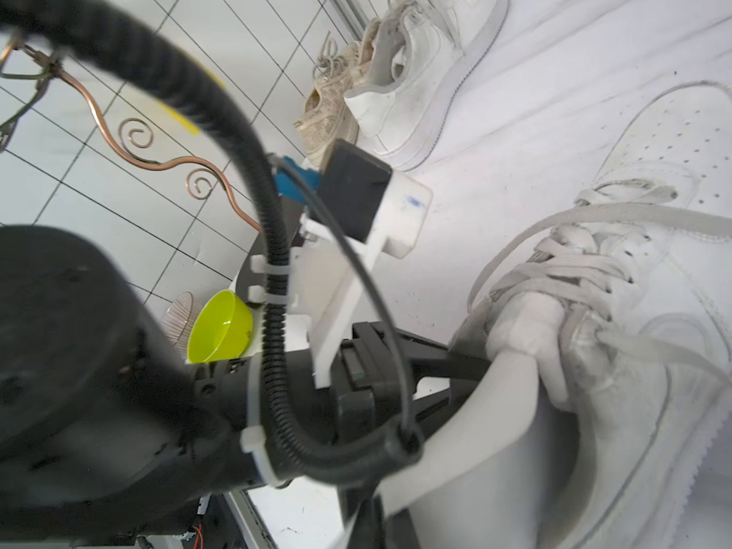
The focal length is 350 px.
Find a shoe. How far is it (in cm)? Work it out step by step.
Pixel: (436, 36)
Endpoints: (373, 40), (458, 87)
Apparent size = √((458 − 373)² + (87 − 40)²) = 97 px
Actual size ≈ 11.8 cm
Distance = focal length × actual size / apparent size = 350 × 11.8 / 97 = 42.6 cm
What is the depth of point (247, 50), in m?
0.596
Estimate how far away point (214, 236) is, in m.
0.666
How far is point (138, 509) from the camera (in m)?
0.126
